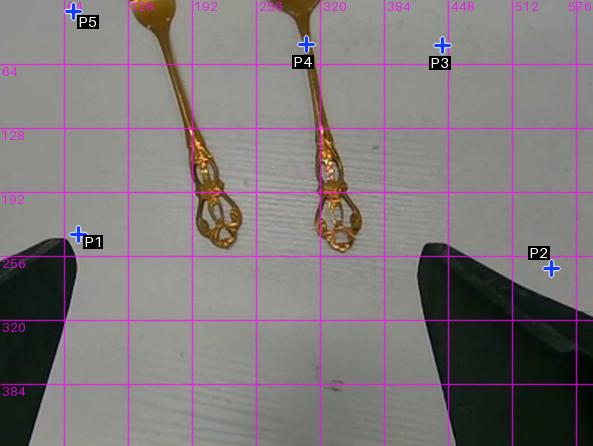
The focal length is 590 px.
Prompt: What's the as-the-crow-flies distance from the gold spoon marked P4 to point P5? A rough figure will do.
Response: 146mm

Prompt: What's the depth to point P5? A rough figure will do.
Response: 345mm

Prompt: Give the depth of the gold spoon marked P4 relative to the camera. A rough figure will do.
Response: 331mm

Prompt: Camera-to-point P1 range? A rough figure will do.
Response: 332mm

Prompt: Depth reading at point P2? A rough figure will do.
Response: 313mm

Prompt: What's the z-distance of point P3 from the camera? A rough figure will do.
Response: 327mm

